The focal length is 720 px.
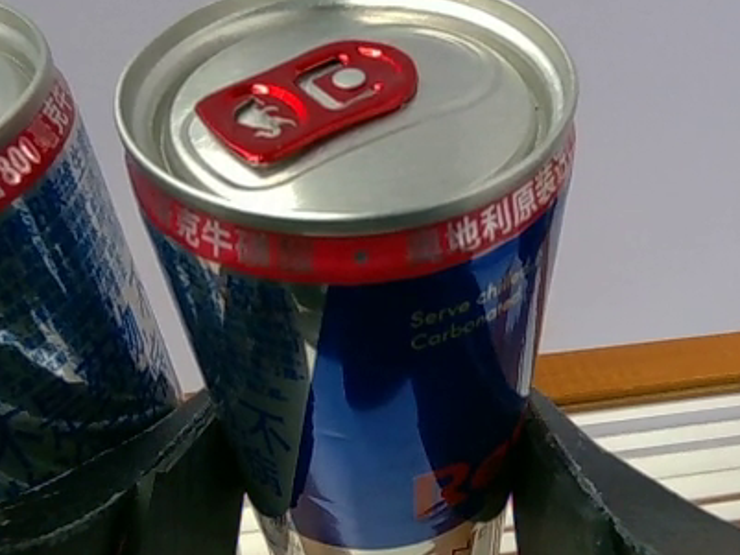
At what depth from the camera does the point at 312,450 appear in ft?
0.337

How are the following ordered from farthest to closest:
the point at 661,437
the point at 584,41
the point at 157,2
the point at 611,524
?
the point at 584,41 → the point at 157,2 → the point at 661,437 → the point at 611,524

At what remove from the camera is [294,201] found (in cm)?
7.8

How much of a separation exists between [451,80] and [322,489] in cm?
6.2

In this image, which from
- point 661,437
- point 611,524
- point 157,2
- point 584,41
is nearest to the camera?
point 611,524

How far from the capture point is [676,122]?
0.372 m

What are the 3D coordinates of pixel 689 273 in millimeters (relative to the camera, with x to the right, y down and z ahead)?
(204, -2, 448)

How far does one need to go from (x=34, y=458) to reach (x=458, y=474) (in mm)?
65

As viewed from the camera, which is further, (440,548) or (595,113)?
(595,113)

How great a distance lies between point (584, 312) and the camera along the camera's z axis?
45.7 centimetres

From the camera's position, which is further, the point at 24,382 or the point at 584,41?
the point at 584,41

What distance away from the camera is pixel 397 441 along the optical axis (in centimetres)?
10.1

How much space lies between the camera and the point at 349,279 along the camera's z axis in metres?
0.080

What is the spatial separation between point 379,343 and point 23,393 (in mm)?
56

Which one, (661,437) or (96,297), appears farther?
(661,437)

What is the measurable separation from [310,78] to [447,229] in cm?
2.8

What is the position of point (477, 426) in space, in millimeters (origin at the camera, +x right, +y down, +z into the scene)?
(16, 22, 105)

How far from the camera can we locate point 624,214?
1.348 ft

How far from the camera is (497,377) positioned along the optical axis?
100 millimetres

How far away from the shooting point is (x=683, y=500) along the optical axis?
0.085 metres

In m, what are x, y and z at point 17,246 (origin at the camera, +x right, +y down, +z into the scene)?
(-0.046, -0.004, 0.097)

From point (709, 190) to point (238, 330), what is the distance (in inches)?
15.14

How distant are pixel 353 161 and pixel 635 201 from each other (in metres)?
0.359
